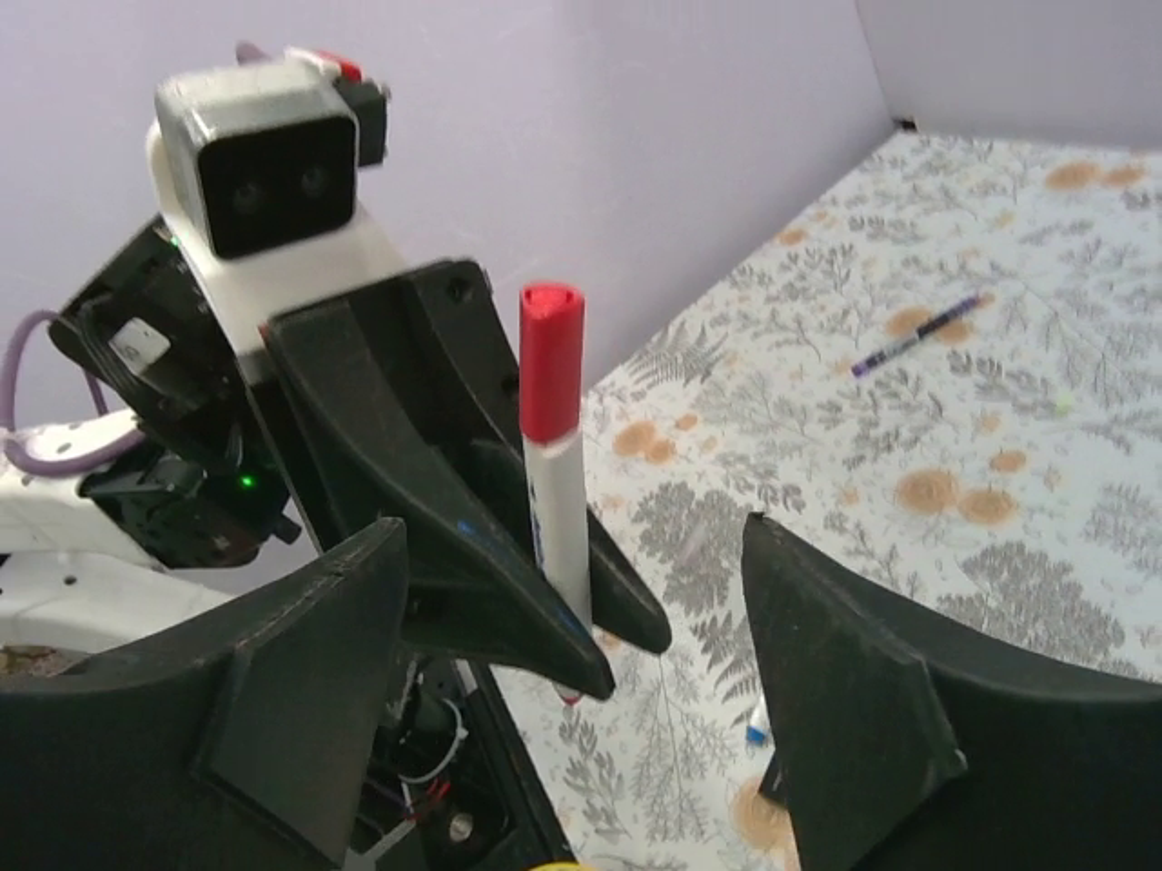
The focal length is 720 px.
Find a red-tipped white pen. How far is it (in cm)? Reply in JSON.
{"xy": [551, 307], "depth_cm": 12.6}
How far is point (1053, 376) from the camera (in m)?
0.498
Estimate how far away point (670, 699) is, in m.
0.489
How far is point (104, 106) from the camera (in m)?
0.551
